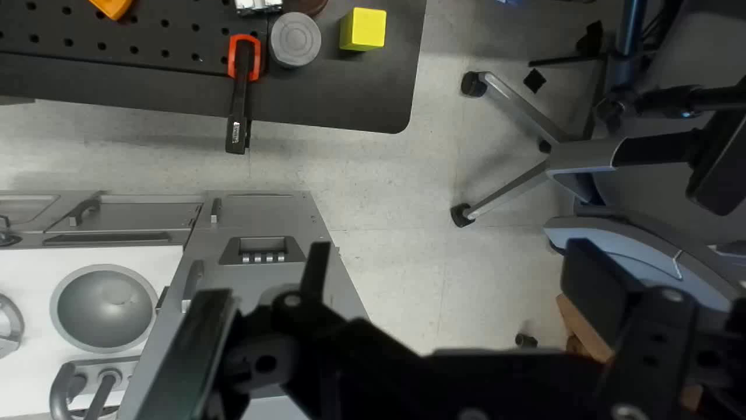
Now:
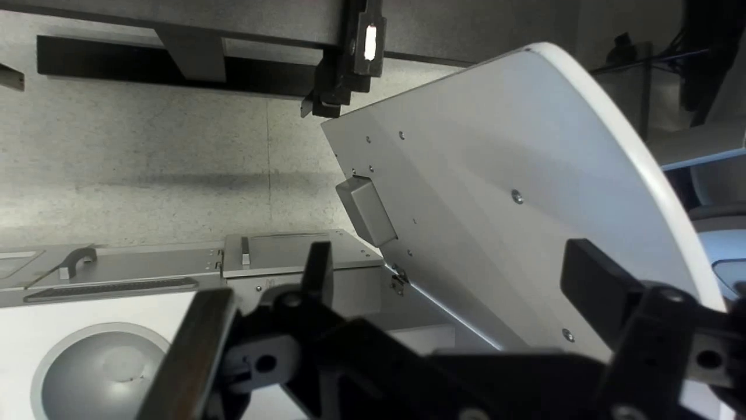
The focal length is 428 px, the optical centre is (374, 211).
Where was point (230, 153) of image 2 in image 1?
[215, 119]
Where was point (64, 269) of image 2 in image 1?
[72, 219]
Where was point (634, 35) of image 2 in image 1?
[606, 24]
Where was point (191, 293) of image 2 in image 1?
[164, 246]
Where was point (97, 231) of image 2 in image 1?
[103, 179]
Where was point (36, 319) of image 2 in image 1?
[51, 258]
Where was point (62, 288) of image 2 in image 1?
[70, 234]
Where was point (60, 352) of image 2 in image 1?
[70, 282]
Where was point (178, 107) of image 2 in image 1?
hidden
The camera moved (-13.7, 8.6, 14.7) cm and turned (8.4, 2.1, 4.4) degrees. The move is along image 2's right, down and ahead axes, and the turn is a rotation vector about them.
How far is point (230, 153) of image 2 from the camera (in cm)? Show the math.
Same point in image 1: (215, 119)
Lens distortion: small
Without the rotation = (215, 119) rotated by (-8.4, -2.1, -4.4) degrees = (196, 195)
Disparity in y = 195 - 153 = 42 px
Pixels from centre = 195 - 211 = -16 px
Depth = (focal length * move down - pixels from centre * move ahead) / disparity = (428 * 8.6 - (-16) * 14.7) / 42 = (3680.8 - (-235.2)) / 42 = 3916 / 42 = 93.2 cm
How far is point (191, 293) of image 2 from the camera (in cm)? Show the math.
Same point in image 1: (164, 246)
Lens distortion: small
Without the rotation = (164, 246) rotated by (-8.4, -2.1, -4.4) degrees = (144, 329)
Disparity in x = 144 - 191 = -47 px
Pixels from centre = 144 - 374 = -230 px
Depth = (focal length * move right - pixels from centre * move ahead) / disparity = (428 * (-13.7) - (-230) * 14.7) / (-47) = (-5863.6 - (-3381)) / (-47) = -2482.6 / (-47) = 52.8 cm
